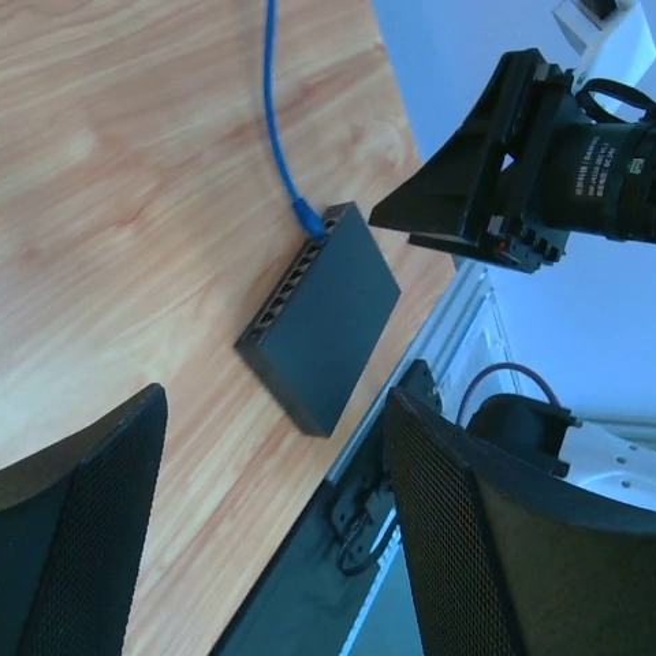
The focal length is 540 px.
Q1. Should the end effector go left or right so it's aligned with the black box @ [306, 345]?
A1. right

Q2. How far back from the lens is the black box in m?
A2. 0.376

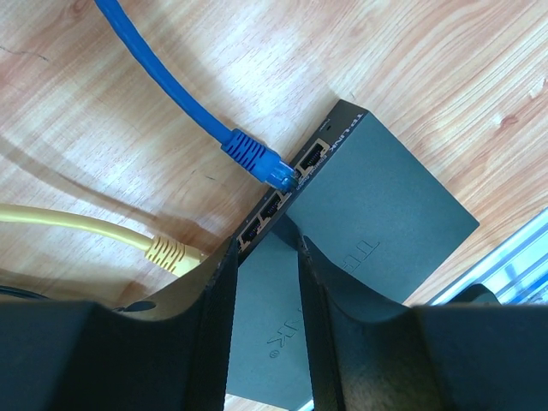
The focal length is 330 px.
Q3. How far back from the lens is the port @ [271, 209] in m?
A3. 0.150

